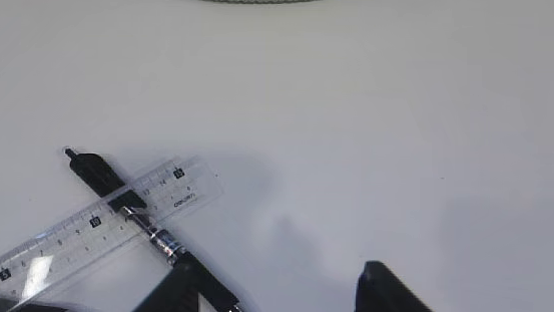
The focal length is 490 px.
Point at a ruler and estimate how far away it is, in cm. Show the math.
Pixel: (178, 186)
Edge pixels: (74, 214), (99, 258)
Size in pixels = √((99 - 74)² + (258 - 214)²) = 51 px
Actual size ≈ 2.8 cm
Distance from the camera = focal length · actual size / size in pixels = 490 · 2.8 / 51 = 26.9 cm
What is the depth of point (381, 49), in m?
0.32
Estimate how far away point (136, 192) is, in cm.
26.8
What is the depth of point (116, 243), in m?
0.26
